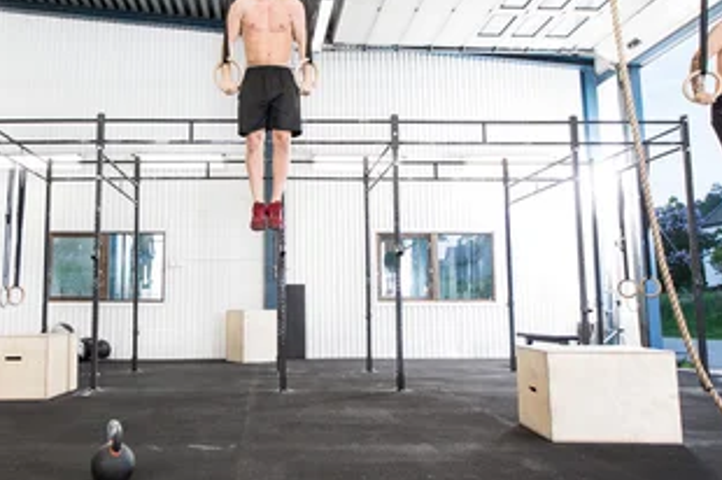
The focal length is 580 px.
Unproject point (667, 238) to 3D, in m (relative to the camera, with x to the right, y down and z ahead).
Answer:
(13.10, -0.08, 27.93)

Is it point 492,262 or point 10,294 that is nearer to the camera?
point 10,294

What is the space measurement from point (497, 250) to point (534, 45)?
3.29 metres

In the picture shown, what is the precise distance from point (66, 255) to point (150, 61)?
3428mm

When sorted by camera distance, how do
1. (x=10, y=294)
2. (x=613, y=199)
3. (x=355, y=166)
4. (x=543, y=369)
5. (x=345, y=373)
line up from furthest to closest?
(x=613, y=199)
(x=355, y=166)
(x=345, y=373)
(x=10, y=294)
(x=543, y=369)

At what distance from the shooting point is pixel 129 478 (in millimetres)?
2296

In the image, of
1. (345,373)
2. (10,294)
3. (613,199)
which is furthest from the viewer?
(613,199)

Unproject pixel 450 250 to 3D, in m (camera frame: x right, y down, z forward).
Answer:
(1.38, 0.17, 9.89)

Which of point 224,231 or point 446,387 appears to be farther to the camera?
point 224,231

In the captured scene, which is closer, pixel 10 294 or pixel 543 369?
pixel 543 369

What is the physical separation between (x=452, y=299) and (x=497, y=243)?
121 cm

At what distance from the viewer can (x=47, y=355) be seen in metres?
4.67

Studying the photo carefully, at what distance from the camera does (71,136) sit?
870 centimetres

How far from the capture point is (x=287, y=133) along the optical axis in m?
3.73

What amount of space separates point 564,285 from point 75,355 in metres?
7.64

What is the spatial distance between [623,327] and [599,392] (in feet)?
23.1

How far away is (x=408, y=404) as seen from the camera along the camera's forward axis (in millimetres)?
4560

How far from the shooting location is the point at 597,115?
419 inches

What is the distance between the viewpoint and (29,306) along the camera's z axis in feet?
27.3

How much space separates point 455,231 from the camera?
32.6 feet

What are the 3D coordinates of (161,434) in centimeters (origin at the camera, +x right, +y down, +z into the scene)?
(-115, 111, 322)

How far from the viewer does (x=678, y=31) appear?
30.0 feet

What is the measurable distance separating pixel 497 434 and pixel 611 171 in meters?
8.02
